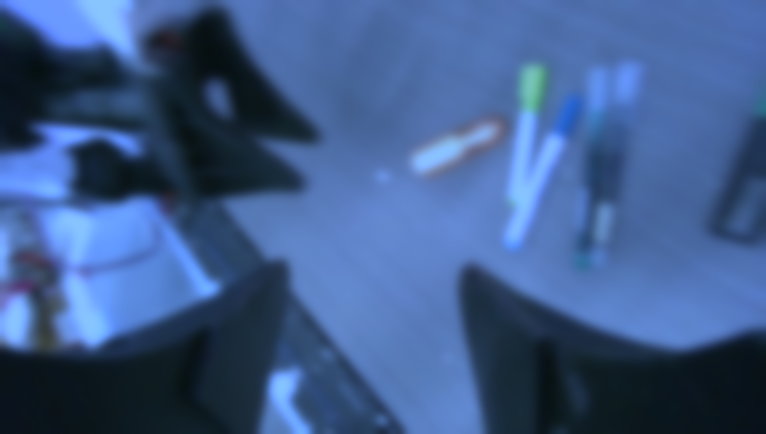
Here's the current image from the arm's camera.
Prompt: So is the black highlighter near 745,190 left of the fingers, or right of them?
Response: Relative to my fingers, the black highlighter near 745,190 is on my right.

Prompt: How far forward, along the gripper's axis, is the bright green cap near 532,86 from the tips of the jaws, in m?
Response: The along-axis distance from the fingertips to the bright green cap near 532,86 works out to 0.186 m.

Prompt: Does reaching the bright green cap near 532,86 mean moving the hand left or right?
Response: To grasp the bright green cap near 532,86, the jaws have to slide right.

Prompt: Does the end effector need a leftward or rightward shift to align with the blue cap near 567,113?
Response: To reach the blue cap near 567,113, the hand has to go right.

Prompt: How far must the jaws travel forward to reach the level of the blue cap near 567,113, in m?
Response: The fingertips would draw level with the blue cap near 567,113 after a forward move of 0.160 m.

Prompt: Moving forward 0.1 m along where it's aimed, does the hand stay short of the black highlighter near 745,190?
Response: no

